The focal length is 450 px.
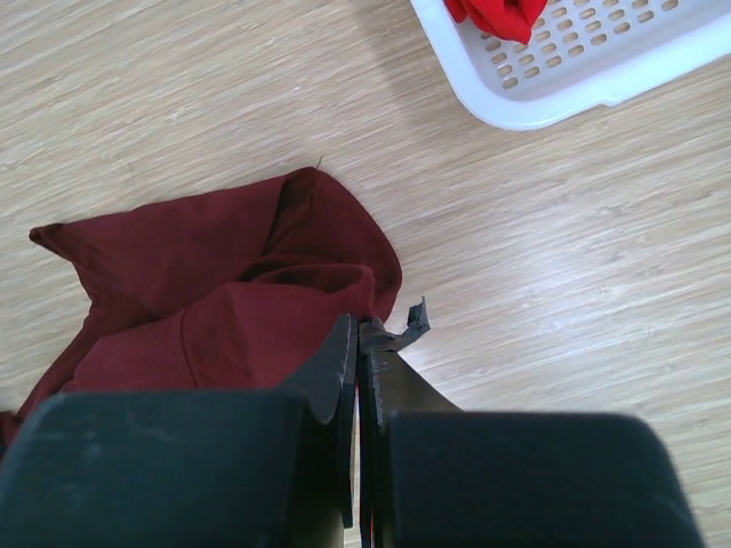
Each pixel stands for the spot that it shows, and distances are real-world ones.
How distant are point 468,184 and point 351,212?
8.8cm

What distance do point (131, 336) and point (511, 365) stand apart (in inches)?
11.23

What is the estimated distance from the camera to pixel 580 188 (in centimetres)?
31.4

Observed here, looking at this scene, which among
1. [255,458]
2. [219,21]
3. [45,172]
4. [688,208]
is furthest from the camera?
[45,172]

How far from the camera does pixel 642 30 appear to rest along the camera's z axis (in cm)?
29.5

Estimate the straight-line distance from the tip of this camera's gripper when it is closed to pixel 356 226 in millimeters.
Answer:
191

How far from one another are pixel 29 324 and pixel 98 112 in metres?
0.193

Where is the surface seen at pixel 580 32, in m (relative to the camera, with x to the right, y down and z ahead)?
(0.146, -0.165, 0.302)

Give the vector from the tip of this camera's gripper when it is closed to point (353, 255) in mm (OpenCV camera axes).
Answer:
(-7, -32, 185)

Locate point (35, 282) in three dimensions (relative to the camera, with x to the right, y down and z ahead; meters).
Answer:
(-0.285, 0.008, 0.381)

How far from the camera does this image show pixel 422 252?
33.3 centimetres

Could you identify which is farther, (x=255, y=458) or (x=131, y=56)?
(x=131, y=56)

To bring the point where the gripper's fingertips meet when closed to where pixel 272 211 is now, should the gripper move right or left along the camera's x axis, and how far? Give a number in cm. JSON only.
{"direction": "left", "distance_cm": 6.8}

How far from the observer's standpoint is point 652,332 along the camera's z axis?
314 mm

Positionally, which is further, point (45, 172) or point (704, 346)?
point (45, 172)

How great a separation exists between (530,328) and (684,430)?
0.426 ft

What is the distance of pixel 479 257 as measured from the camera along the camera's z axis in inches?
12.90

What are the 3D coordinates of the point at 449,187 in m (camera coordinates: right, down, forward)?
(0.060, -0.063, 0.327)

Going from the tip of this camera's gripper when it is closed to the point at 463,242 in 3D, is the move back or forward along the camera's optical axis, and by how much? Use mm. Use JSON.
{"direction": "forward", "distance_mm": 179}

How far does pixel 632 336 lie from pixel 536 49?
0.698 ft

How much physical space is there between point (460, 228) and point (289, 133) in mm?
149

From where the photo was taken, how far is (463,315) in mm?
332

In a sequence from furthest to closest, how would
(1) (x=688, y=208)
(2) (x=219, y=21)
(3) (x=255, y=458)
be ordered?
(2) (x=219, y=21) → (1) (x=688, y=208) → (3) (x=255, y=458)

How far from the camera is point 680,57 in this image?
0.678ft

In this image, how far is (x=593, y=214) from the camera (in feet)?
1.031

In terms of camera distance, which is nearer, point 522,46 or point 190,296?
point 522,46

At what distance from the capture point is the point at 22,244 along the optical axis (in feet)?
1.247
